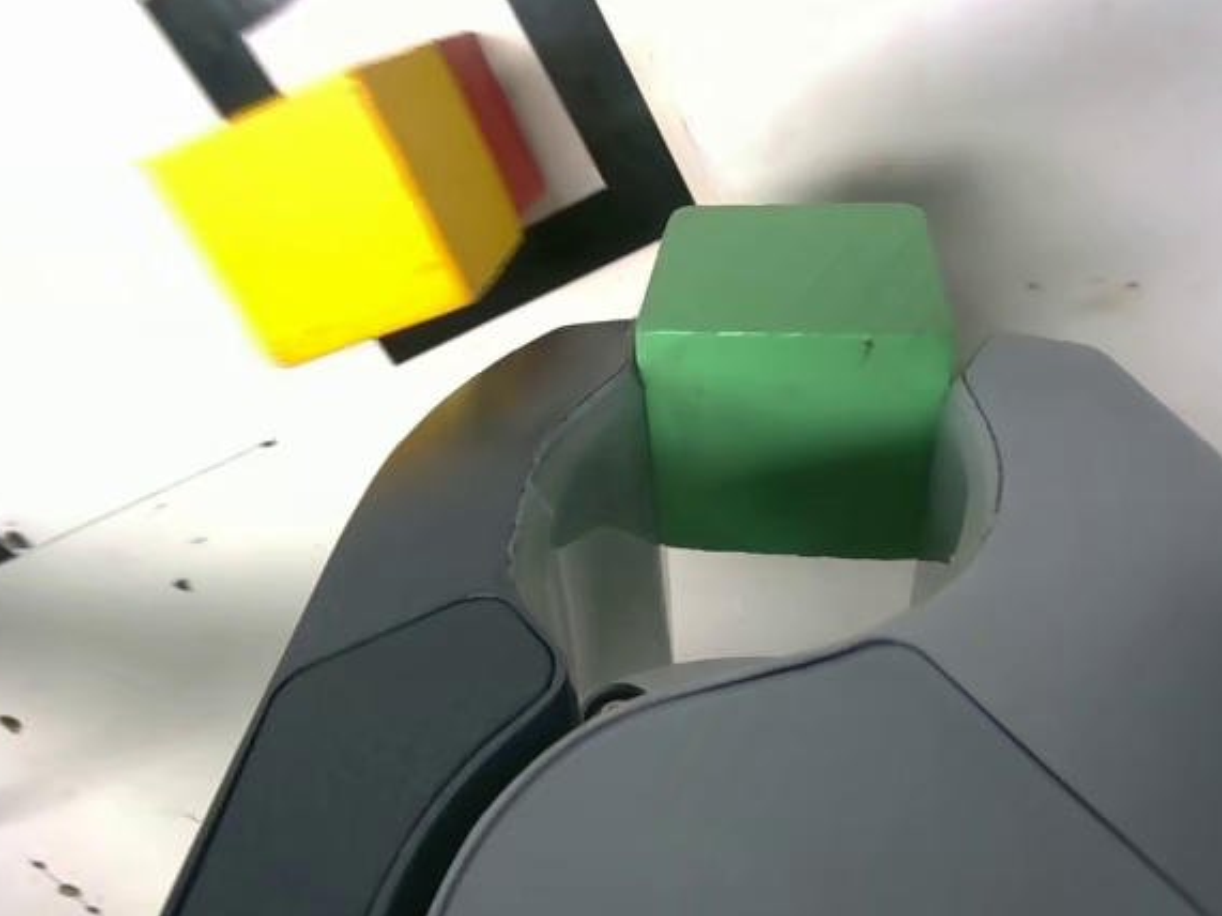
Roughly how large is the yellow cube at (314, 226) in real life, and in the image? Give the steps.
Real size ≈ 5.3 cm
Edges: (220, 271), (486, 147)
Size in the image = √((486 - 220)² + (271 - 147)²) = 293 px
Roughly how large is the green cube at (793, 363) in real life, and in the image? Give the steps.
Real size ≈ 5.0 cm
Edges: (793, 206), (793, 553)
Size in the image = 553 - 206 = 347 px
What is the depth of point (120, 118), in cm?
21.1
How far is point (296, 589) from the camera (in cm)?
28.4
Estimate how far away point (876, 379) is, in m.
0.099
